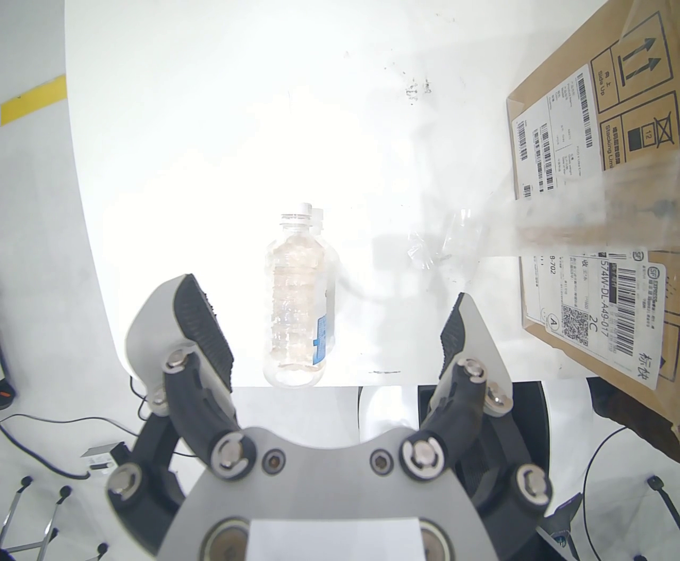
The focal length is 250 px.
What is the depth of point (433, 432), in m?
0.06
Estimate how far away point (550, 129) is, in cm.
18.7
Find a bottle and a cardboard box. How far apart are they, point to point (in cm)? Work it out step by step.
Bottle: pixel (296, 260), depth ≈ 24.0 cm
Cardboard box: pixel (575, 121), depth ≈ 16.0 cm
Gap in the image plane ≈ 22.2 cm
Depth gap = 24.0 − 16.0 = 8.0 cm
Distance = √(gap in the image plane² + depth gap²) = √(22.2² + 8.0²) = 23.6 cm
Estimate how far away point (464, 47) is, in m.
0.23
